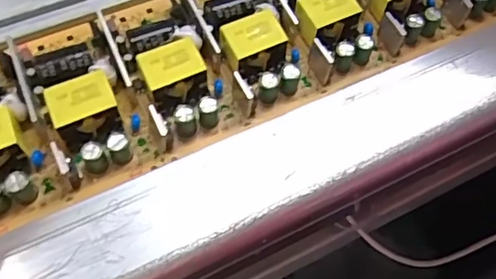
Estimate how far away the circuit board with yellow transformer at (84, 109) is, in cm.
27.0
